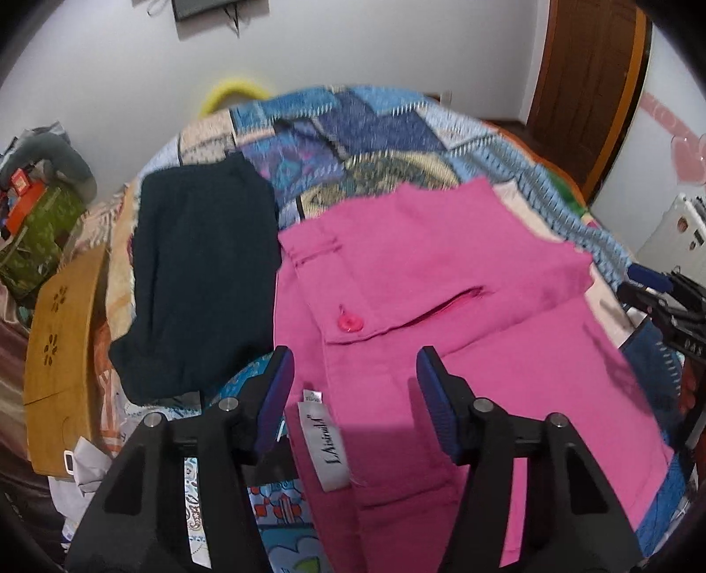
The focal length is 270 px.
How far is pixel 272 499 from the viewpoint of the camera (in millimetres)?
119

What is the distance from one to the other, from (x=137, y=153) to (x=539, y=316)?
1587 mm

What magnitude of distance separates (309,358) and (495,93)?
7.229ft

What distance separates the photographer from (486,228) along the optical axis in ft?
0.947

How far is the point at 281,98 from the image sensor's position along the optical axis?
1.829 feet

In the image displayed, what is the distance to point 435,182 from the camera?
0.357 meters

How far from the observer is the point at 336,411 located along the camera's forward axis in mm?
139

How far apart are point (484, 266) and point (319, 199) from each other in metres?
0.204

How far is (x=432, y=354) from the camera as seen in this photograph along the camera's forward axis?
0.340 ft

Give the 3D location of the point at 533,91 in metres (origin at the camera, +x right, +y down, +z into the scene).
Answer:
(1.396, -1.501, 1.349)

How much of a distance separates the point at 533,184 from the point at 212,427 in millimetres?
481

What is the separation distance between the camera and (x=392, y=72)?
114.3cm

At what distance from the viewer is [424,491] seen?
0.329 feet

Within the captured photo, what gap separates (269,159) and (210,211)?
22.6cm

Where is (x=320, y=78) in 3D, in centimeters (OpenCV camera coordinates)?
(-16.8, -102.5, 105.8)

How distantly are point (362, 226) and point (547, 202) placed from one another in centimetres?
31.7

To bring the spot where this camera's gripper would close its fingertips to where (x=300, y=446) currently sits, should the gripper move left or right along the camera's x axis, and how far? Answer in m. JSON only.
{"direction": "left", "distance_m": 0.028}

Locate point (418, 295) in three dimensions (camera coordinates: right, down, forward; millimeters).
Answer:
(49, 9, 202)

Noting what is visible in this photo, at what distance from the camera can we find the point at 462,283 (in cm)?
20.3

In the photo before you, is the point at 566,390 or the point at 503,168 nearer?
the point at 566,390

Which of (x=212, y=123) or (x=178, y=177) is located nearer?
(x=178, y=177)

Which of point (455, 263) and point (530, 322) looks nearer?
point (530, 322)

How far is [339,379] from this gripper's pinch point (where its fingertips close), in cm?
3.3

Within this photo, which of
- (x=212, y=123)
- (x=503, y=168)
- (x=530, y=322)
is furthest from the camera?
(x=212, y=123)

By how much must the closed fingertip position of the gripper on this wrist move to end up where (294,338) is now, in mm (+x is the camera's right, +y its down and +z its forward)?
(-40, 2, 47)

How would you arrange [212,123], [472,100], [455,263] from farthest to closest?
[472,100] → [212,123] → [455,263]

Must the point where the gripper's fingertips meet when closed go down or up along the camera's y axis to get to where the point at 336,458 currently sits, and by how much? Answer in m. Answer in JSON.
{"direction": "down", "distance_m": 0.054}
